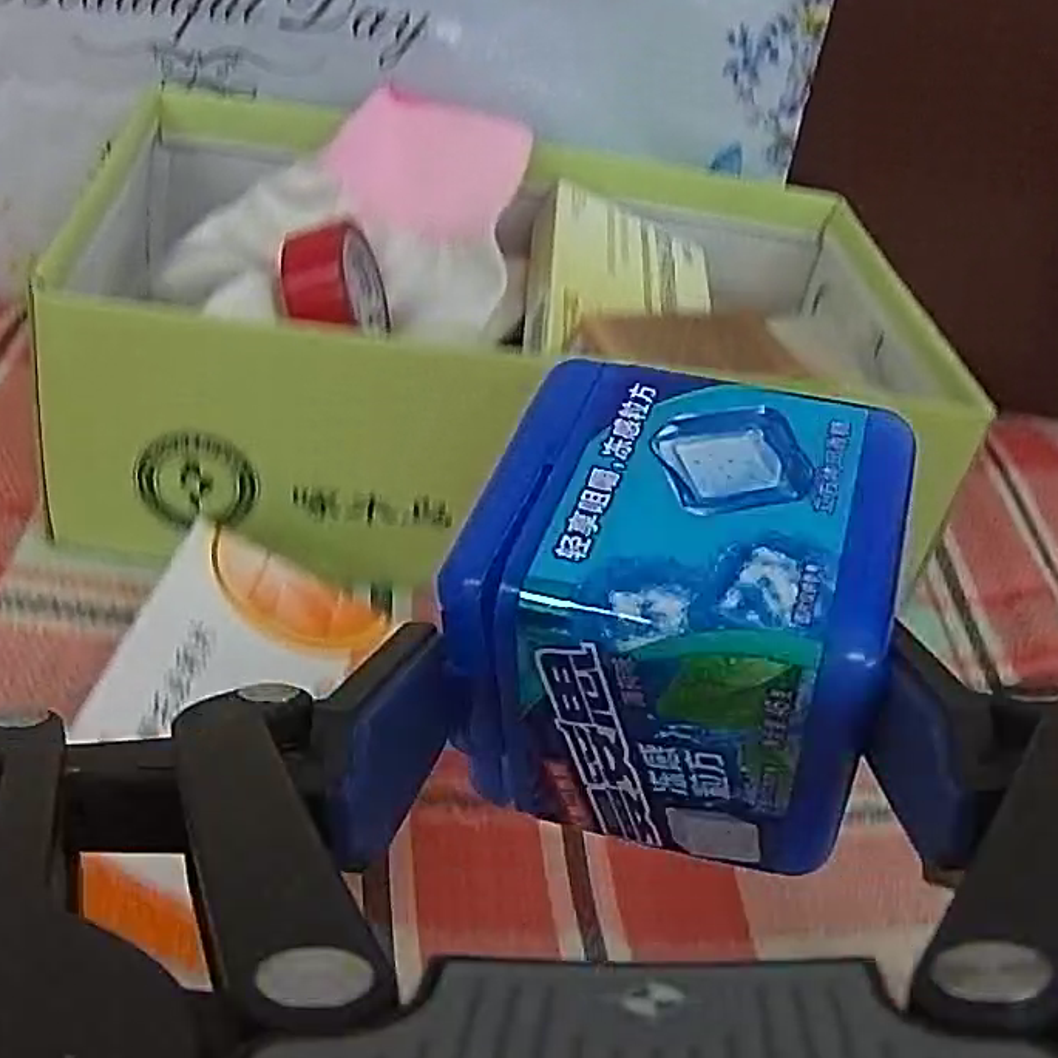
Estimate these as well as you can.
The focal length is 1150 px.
Of the blue gum container located at (669, 575) and the green shoebox located at (343, 450), which one is farther from the camera? Tell me briefly.
Answer:
I think the green shoebox.
Next, the distance between the blue gum container located at (669, 575) and the green shoebox located at (343, 450). No need to be exact. Tell me briefly.
Answer:
19 cm or so.
Can I get the width of the blue gum container located at (669, 575)? No need to be exact. Tell me briefly.
Answer:
Probably around 5 cm.
